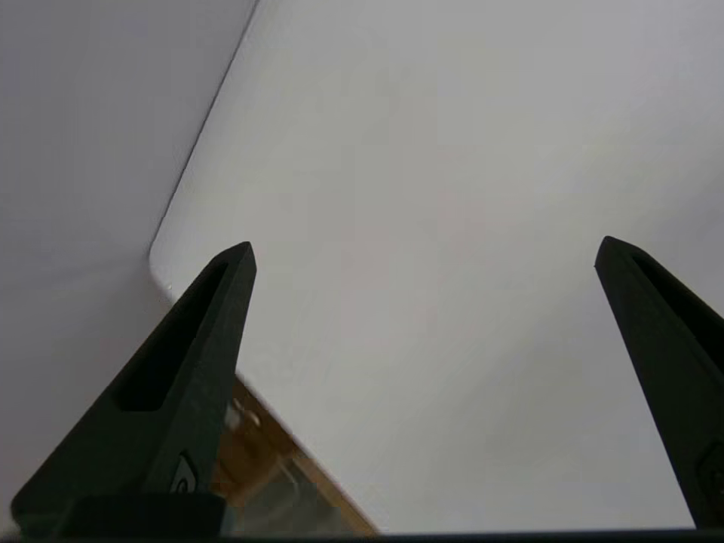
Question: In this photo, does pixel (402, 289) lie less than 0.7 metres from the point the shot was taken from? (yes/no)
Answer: Yes.

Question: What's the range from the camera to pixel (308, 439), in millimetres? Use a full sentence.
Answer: The estimated depth of pixel (308, 439) from the camera is 560 millimetres.

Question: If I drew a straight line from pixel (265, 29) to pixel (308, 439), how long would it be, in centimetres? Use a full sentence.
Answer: The actual distance between pixel (265, 29) and pixel (308, 439) is close to 43.0 centimetres.

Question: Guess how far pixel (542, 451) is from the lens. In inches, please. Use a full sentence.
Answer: From the lens, pixel (542, 451) is about 16.1 inches away.

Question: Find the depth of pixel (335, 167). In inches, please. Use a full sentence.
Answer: The depth of pixel (335, 167) is 17.8 inches.

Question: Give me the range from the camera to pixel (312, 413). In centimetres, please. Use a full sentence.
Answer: The range from the camera to pixel (312, 413) is 54.7 centimetres.

